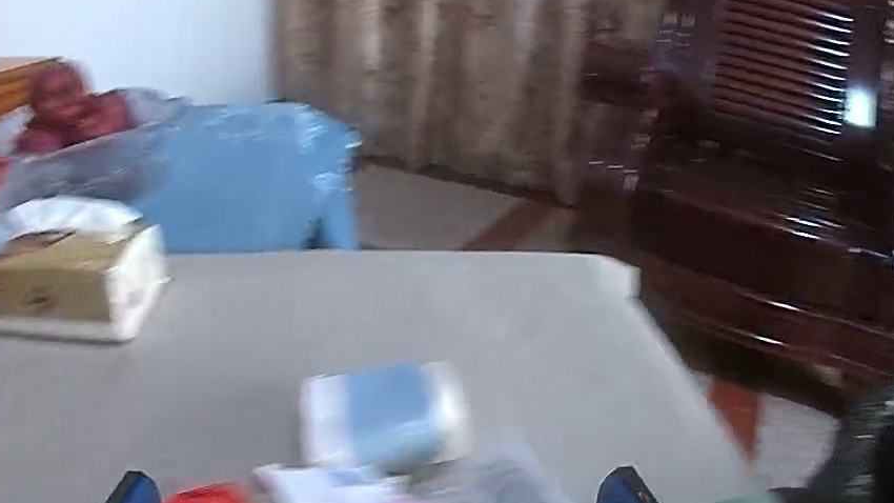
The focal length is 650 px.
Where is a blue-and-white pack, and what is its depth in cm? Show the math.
Location: (384, 415)
Edges: (300, 428), (468, 414)
Size in pixels = sqrt((468 - 300)**2 + (428 - 414)**2) = 169 px
Actual size ~ 8.0 cm
Depth = focal length * actual size / size in pixels = 650 * 8.0 / 169 = 30.8 cm
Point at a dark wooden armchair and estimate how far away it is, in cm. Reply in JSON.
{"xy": [768, 141], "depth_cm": 142.7}
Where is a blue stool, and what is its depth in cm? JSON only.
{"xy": [264, 184], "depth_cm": 69.1}
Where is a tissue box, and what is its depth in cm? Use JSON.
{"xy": [74, 275], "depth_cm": 38.7}
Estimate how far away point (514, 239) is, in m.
1.781
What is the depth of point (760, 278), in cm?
107.5
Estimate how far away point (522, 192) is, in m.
2.106
